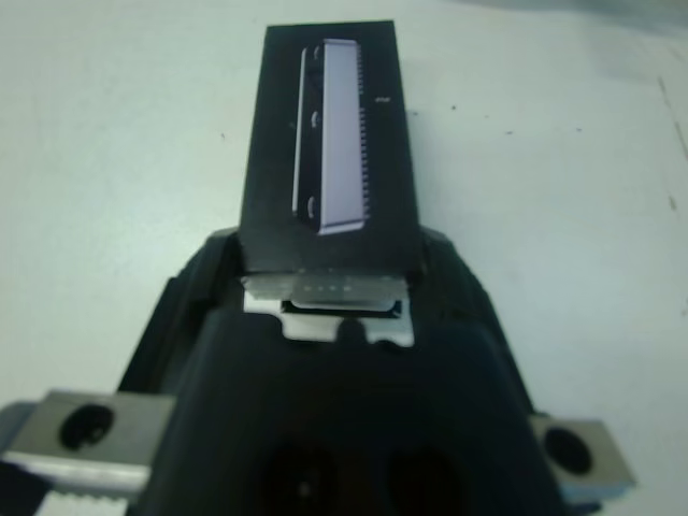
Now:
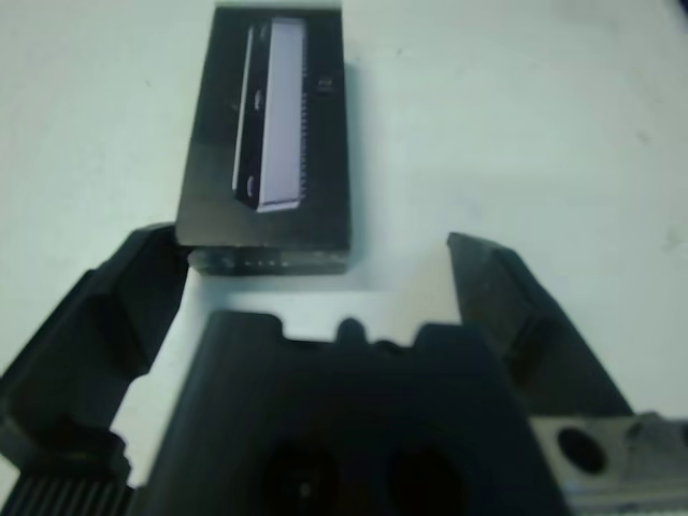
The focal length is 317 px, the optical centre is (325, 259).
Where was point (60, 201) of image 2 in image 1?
[170, 260]
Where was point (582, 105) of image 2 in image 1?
[640, 173]
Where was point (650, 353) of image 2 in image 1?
[663, 415]
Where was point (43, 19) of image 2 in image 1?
[121, 63]
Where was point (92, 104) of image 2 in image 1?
[185, 165]
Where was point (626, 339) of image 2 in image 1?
[645, 403]
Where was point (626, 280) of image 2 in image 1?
[654, 351]
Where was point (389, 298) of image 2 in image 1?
hidden
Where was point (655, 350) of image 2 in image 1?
[667, 413]
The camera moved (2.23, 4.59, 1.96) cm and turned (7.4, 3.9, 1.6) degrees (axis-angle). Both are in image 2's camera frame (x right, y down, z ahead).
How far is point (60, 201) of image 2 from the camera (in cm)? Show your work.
In image 1: (170, 260)
Lens distortion: small
Corrected for the turn = (170, 260) rotated by (-7.4, -3.9, -1.6) degrees = (141, 307)
Shift in y = 307 - 201 = 106 px
Pixels from centre = 307 - 259 = 48 px
Depth = (focal length * move down - pixels from centre * move ahead) / shift = (317 * 4.59 - 48 * 1.96) / 106 = (1455.03 - 94.08) / 106 = 1360.95 / 106 = 12.8 cm
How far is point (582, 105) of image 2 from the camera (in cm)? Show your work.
In image 1: (640, 173)
Lens distortion: too large to triangulate
Depth by eye: about 14.5 cm
